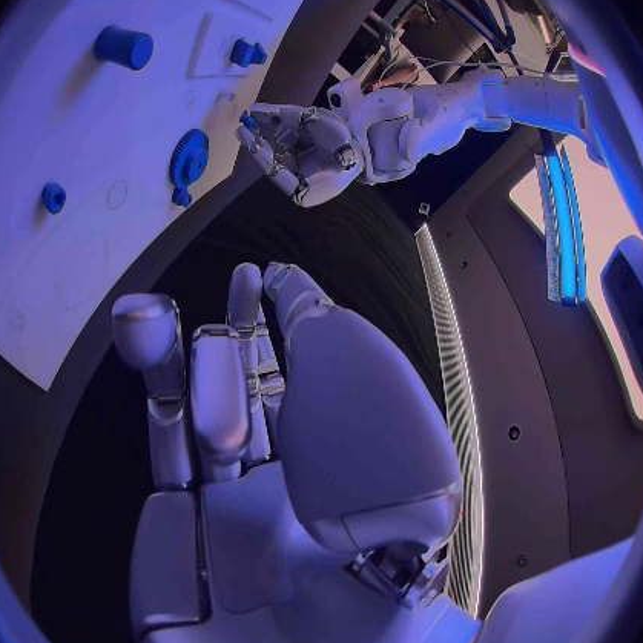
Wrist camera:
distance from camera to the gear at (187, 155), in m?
0.175 m or so.
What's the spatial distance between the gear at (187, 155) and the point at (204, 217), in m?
About 0.203 m.
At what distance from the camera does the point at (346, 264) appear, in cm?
The camera is 128.4 cm from the point at (346, 264).
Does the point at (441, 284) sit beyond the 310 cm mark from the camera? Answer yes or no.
No
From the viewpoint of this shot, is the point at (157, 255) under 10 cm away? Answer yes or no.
No
